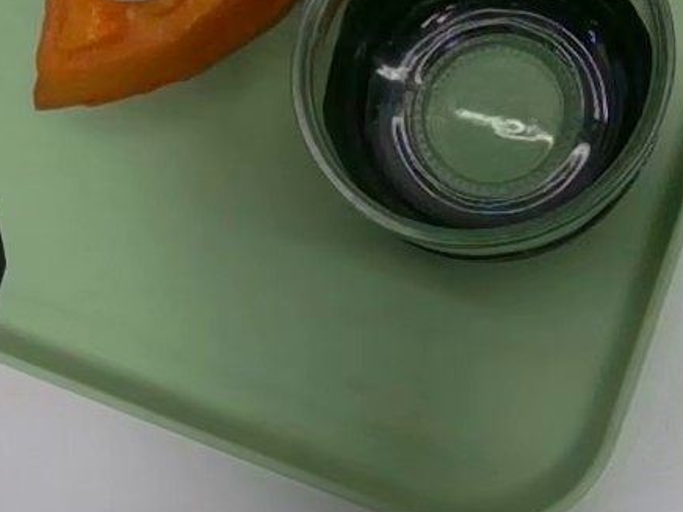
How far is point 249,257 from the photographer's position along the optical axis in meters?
0.268

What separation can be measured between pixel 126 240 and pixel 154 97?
40mm

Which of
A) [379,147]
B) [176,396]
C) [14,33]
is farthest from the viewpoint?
[14,33]

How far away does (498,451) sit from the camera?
249 mm

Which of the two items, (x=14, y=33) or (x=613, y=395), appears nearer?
(x=613, y=395)

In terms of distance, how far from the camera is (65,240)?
281 millimetres

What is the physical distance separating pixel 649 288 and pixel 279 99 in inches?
4.15

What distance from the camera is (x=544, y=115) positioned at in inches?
9.91

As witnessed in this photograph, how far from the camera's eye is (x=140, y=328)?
0.273 meters

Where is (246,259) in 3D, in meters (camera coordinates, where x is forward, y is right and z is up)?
(0.268, -0.025, -0.001)

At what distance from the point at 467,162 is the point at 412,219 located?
40mm

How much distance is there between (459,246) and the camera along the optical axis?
0.208m

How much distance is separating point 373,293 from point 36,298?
0.096 meters

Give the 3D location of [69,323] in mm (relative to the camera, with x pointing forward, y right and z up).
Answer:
(278, -75, -19)

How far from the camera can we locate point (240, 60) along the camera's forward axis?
0.899ft

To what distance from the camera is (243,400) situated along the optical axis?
0.265 m

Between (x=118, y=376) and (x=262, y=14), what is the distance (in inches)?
4.06

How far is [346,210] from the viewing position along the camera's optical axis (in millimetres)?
264

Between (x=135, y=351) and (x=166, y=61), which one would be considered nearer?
(x=166, y=61)

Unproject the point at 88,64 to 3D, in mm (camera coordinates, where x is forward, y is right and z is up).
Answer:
(246, -62, 46)

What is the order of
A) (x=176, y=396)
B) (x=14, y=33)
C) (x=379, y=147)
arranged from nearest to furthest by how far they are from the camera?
(x=379, y=147), (x=176, y=396), (x=14, y=33)

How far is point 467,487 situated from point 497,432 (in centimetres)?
1.5

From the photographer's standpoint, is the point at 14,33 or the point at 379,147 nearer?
the point at 379,147
